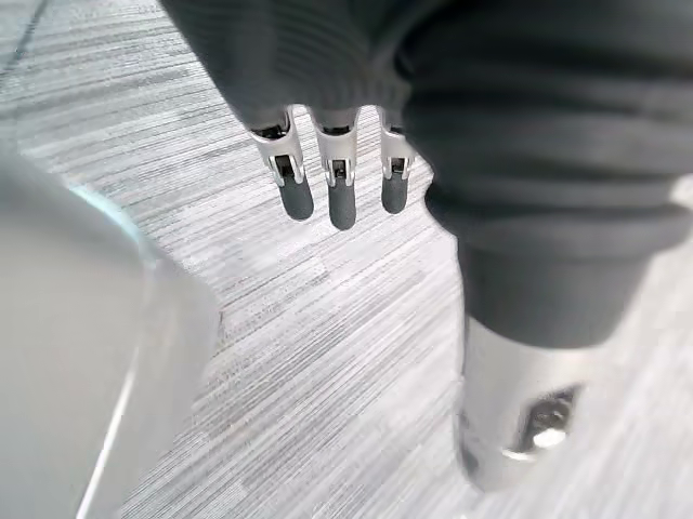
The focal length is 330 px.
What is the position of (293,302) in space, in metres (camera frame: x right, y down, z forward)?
(-0.104, 0.057, 0.545)

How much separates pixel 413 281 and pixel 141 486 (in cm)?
54.5

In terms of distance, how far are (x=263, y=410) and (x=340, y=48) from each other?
533mm

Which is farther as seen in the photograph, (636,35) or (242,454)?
(242,454)

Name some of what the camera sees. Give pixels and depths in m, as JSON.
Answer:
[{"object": "dark ribbed cover", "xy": [520, 119], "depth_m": 0.047}]

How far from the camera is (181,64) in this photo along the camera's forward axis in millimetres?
480

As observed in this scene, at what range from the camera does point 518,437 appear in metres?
0.144

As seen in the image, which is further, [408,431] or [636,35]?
[408,431]

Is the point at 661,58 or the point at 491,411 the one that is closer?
the point at 661,58

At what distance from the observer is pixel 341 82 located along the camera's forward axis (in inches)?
2.76

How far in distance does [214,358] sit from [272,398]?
11.1cm

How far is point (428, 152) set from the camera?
0.199ft

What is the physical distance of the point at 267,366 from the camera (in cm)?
51.4

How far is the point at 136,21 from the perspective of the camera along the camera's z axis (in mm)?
455

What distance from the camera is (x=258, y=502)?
1.597ft

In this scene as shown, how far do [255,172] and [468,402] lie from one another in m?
0.497

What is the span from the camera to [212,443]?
0.464m

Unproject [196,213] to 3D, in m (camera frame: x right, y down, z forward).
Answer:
(-0.230, -0.079, 0.471)
